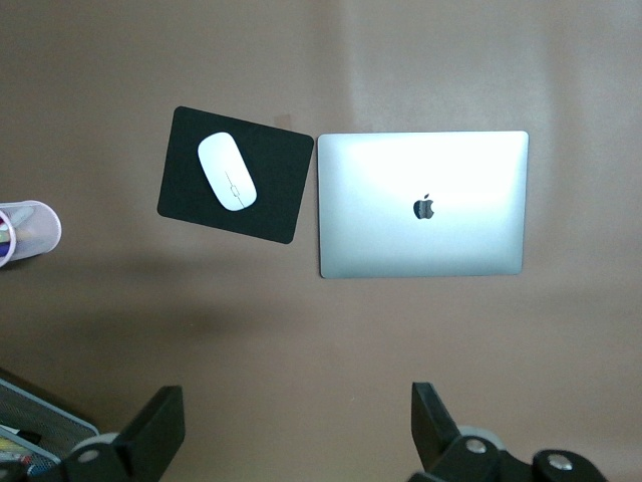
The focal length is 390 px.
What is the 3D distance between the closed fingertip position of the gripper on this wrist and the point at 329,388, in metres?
0.484

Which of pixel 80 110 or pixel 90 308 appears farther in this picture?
pixel 90 308

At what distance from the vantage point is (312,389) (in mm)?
620

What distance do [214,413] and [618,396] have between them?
2.131 feet

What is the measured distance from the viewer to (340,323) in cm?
60.4

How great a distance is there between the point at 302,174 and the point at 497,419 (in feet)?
1.635

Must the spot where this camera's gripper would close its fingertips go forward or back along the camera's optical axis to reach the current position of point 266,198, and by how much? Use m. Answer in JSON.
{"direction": "forward", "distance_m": 0.412}

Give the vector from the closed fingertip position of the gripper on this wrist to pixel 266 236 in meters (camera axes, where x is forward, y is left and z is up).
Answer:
(0.421, 0.076, 0.076)

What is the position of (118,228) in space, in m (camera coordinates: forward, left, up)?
(0.586, 0.311, 0.026)

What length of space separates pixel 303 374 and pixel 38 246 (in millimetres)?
436

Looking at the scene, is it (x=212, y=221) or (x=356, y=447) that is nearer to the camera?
(x=212, y=221)

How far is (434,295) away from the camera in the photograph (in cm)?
59.6

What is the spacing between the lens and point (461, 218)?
0.572m

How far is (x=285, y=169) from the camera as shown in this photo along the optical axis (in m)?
0.570

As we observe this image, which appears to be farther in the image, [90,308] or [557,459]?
[90,308]

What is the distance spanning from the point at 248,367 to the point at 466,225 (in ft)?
1.316

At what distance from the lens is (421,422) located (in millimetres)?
132

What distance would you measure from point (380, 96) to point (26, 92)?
512 millimetres

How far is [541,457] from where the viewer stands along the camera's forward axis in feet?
0.323

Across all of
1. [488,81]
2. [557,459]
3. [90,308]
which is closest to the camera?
[557,459]

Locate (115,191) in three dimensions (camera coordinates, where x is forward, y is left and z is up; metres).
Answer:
(0.578, 0.312, 0.081)

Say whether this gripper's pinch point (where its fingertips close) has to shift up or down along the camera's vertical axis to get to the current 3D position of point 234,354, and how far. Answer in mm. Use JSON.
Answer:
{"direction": "down", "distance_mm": 111}

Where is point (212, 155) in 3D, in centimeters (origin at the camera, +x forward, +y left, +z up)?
(55.1, 15.9, 12.8)

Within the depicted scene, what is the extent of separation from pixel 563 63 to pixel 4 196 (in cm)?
84.1

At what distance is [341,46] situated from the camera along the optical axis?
54.6 centimetres

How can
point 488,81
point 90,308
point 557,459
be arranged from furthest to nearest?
1. point 90,308
2. point 488,81
3. point 557,459

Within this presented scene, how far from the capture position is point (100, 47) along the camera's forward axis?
54.9 centimetres
